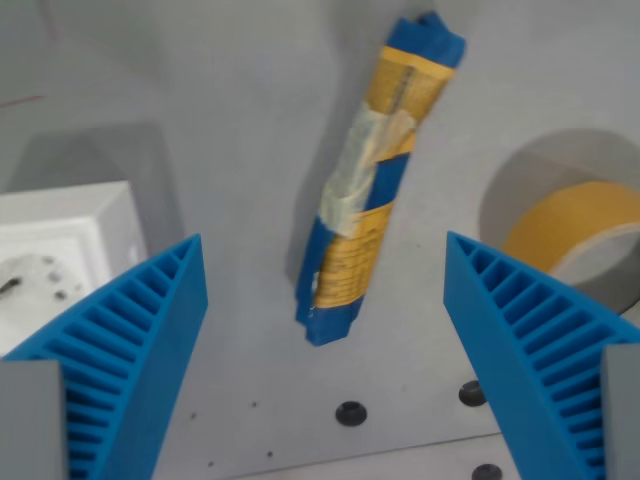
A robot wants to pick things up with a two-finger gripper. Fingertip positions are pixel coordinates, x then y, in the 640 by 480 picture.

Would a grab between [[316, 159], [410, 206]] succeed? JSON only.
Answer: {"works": true}

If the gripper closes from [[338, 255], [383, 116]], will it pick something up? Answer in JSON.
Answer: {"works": false, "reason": "too_narrow"}

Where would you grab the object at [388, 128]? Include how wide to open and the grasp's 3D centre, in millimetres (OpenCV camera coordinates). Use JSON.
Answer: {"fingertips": [[302, 171], [416, 203]], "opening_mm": 56, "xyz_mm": [18, -31, 282]}

